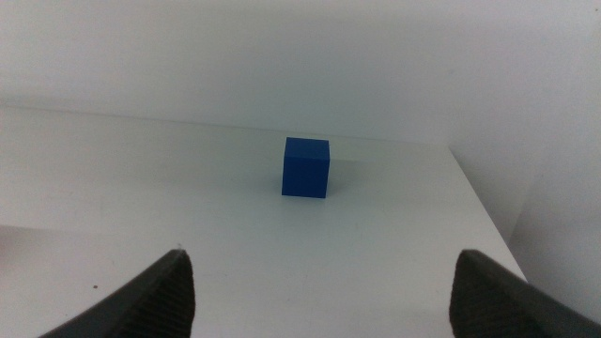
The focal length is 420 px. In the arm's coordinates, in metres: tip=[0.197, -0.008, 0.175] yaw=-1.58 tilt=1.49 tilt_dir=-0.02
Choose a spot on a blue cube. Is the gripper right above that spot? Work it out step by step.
Blue cube: at (307, 151)
Spot straight below the gripper: below the picture
Error right in the picture ≈ 0.009 m
Error up in the picture ≈ 0.347 m
Picture right, in the arm's axes = (cos(yaw), sin(yaw)) = (cos(-1.58), sin(-1.58)) = (-0.009, -1.000)
Picture up, in the arm's axes = (-sin(yaw), cos(yaw)) = (1.000, -0.009)
Move = error right × picture right + error up × picture up = 0.009 × (-0.009, -1.000) + 0.347 × (1.000, -0.009) = (0.347, -0.012) m
New position = tip + move = (0.197, -0.008) + (0.347, -0.012) = (0.544, -0.020) m
Length of the move = √(0.347² + (-0.012)²) = 0.347 m
Lined up (within 0.02 m)? 0.347 ≥ 0.02, so no
